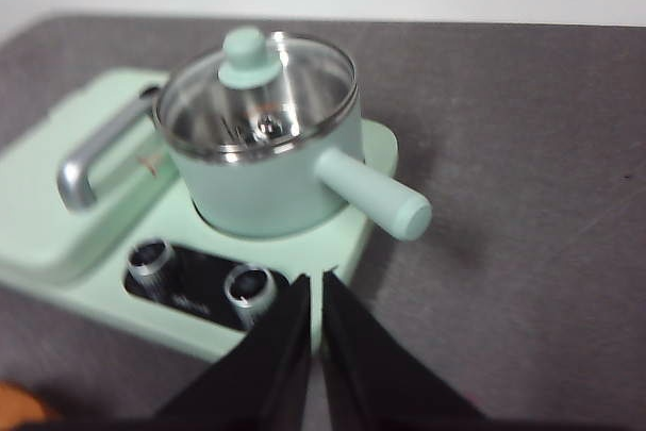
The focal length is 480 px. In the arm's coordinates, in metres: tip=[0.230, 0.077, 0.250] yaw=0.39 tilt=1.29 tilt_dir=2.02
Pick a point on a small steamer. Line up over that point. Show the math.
Small steamer: pixel (268, 187)
Spot straight below the gripper: below the picture
Gap right in the picture: about -0.054 m
Gap up in the picture: about 0.181 m
Picture right, in the arm's axes = (cos(yaw), sin(yaw)) = (cos(0.39), sin(0.39)) = (0.925, 0.380)
Picture up, in the arm's axes = (-sin(yaw), cos(yaw)) = (-0.380, 0.925)
Move = gap right * picture right + gap up * picture up = -0.054 * (0.925, 0.380) + 0.181 * (-0.380, 0.925) = (-0.119, 0.147) m
Goal = tip + move = (0.230, 0.077) + (-0.119, 0.147) = (0.111, 0.224) m
Length of the move = sqrt((-0.119)^2 + 0.147^2) = 0.189 m
Lined up to begin with (within 0.02 m)? 0.189 >= 0.02, so no
